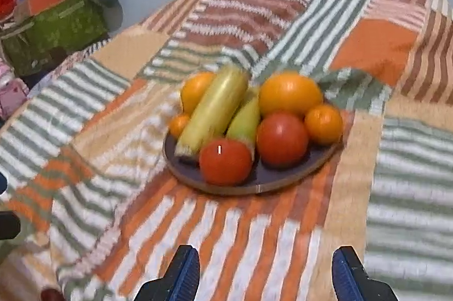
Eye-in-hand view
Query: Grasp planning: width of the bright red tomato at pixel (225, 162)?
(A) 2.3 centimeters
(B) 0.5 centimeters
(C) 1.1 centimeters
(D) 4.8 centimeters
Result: (D) 4.8 centimeters
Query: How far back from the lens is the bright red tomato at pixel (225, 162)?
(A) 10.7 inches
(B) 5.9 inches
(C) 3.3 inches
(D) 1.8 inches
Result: (A) 10.7 inches
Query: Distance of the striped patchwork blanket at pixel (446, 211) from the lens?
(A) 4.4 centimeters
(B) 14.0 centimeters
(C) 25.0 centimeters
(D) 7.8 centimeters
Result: (C) 25.0 centimeters
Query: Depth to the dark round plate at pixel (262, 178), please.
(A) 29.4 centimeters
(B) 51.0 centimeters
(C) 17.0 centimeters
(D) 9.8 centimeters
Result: (A) 29.4 centimeters
